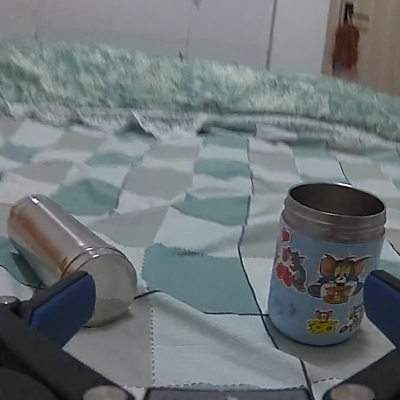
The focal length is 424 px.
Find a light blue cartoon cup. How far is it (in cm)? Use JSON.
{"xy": [326, 265], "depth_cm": 28.3}
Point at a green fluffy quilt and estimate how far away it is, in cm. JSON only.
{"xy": [176, 82], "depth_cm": 112.7}
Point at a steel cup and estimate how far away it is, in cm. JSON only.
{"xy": [71, 259], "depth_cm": 28.0}
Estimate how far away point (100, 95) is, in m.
1.090
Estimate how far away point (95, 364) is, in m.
0.251
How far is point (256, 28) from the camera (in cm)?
217.4
